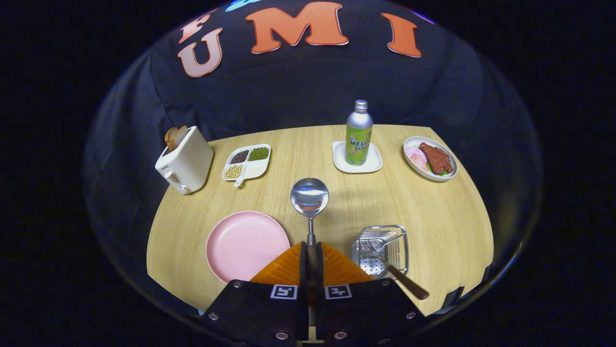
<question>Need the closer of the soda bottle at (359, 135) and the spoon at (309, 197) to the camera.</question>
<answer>The spoon</answer>
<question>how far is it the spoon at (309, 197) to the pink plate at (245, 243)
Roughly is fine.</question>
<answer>24 centimeters</answer>
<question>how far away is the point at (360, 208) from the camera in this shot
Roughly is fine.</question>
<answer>34 centimeters</answer>
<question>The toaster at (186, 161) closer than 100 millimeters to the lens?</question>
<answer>No</answer>
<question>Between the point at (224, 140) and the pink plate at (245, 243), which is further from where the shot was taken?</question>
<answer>The point at (224, 140)</answer>
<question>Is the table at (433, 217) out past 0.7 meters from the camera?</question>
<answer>No</answer>
